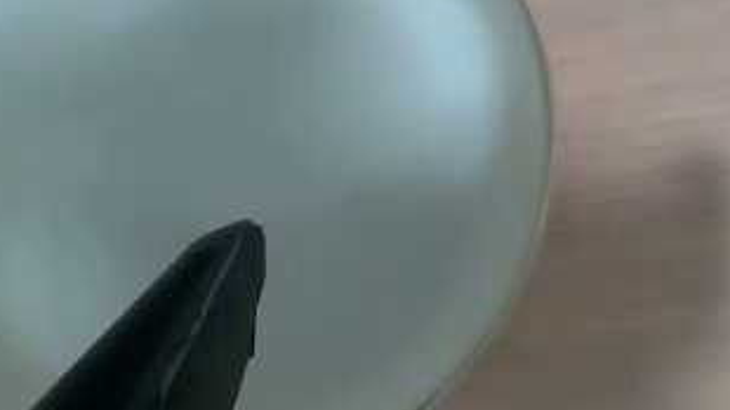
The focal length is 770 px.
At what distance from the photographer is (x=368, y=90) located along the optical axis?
212mm

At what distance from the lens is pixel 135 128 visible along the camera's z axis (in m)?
0.232

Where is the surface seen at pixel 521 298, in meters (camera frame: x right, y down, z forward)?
(0.038, 0.022, 0.182)

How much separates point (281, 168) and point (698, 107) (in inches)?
4.34

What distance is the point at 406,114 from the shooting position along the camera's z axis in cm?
20.7

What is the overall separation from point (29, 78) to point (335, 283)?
113mm

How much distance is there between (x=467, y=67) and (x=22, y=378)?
14.0 cm

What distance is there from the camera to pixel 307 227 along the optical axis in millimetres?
206

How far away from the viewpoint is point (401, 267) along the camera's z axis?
195 millimetres

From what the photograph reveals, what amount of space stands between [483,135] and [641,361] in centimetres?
6.9

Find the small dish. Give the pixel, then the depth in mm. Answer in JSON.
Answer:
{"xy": [231, 151], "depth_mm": 221}

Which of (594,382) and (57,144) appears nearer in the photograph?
(594,382)

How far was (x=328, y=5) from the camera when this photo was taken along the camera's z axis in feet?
0.730

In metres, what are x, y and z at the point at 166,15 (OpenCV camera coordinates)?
(-0.055, -0.054, 0.239)

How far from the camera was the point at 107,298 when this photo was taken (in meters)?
0.216

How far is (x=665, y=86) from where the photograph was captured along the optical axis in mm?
191
